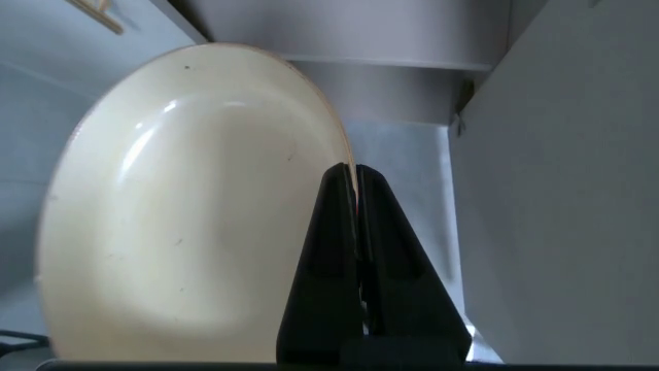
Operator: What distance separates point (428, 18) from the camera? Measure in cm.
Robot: 45.7cm
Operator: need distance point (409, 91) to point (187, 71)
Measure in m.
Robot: 0.610m
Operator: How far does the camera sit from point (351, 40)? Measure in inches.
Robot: 18.6in
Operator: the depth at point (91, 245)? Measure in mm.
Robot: 172mm
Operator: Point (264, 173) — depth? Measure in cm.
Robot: 17.5cm
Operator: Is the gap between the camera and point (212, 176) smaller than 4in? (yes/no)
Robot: no
